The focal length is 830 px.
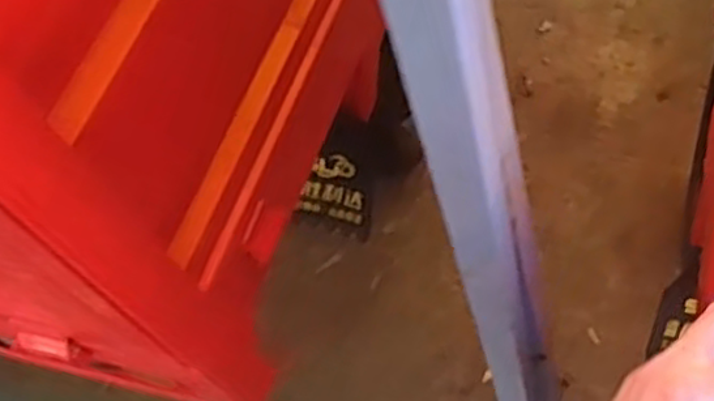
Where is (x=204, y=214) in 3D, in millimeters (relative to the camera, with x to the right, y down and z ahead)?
(-148, 17, 903)

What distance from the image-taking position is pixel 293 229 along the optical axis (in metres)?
1.557

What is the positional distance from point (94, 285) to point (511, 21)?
1189mm

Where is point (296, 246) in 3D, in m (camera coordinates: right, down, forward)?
(-0.100, 0.085, 1.562)

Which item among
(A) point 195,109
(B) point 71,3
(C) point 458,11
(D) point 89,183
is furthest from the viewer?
(A) point 195,109

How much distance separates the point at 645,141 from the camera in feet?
5.134

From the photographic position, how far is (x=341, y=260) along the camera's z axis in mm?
1535

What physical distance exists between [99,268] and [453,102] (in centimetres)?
48.6

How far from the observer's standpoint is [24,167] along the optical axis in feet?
2.238

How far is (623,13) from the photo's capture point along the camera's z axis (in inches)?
68.58

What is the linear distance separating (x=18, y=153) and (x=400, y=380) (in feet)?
2.831

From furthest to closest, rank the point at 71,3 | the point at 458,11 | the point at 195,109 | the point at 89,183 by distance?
the point at 195,109 → the point at 89,183 → the point at 71,3 → the point at 458,11

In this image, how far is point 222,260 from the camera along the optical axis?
928mm

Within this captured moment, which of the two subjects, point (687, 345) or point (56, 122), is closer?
point (687, 345)

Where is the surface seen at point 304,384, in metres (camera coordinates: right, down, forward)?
(-0.083, 0.310, 1.427)

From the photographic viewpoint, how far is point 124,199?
0.814 m

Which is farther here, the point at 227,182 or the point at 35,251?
the point at 227,182

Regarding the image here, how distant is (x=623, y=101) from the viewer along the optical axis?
1.625 meters

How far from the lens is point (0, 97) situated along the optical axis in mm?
637

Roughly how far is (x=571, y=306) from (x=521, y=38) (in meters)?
0.585

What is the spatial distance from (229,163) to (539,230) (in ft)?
2.507

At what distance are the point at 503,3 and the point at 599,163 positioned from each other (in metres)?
0.431

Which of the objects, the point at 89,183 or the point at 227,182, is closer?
the point at 89,183
